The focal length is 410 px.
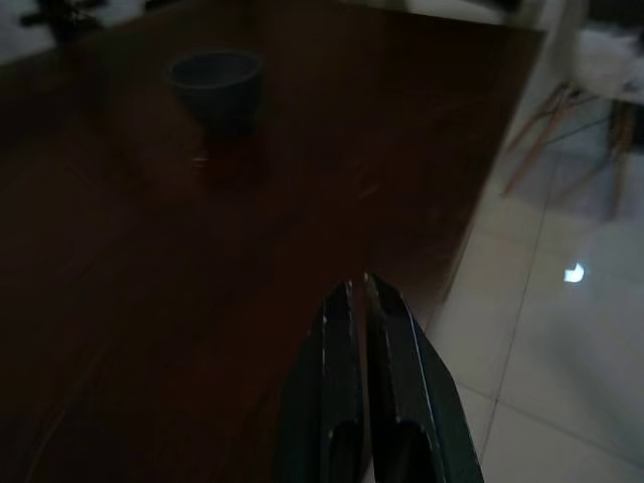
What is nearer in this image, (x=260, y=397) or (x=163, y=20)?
(x=260, y=397)

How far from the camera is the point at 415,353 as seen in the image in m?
0.078

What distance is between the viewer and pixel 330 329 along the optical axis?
8.0cm

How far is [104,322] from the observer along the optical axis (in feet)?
0.764

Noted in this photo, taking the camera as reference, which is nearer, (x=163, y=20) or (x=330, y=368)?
(x=330, y=368)

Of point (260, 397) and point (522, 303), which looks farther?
point (522, 303)

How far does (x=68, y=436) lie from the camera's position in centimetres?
18.7

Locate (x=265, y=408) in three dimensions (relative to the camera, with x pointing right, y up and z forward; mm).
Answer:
(-27, -79, 192)

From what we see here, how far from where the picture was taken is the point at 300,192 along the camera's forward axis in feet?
1.028

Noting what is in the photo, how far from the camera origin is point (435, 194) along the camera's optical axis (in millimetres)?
307

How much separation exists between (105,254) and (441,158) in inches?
10.55

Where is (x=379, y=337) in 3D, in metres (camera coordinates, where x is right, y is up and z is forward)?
(0.012, -0.019, 0.081)

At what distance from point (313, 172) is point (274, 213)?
0.058 meters

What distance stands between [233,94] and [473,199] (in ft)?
0.729

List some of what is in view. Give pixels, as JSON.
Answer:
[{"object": "bowl", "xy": [215, 86]}]

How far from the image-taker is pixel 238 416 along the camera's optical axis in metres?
0.190

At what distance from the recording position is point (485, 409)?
845mm

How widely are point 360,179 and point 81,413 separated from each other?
0.772ft
